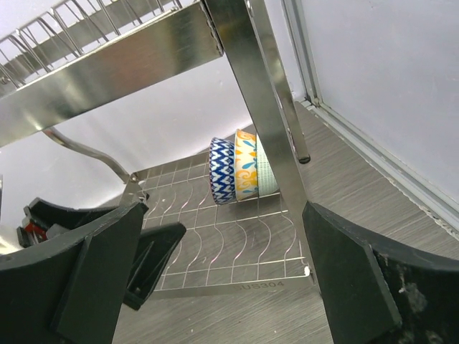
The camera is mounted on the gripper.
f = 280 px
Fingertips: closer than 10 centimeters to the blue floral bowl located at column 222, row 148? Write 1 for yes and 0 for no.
0
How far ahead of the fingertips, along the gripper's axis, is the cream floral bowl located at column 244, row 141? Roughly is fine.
23 centimeters
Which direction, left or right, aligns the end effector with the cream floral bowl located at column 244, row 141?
right
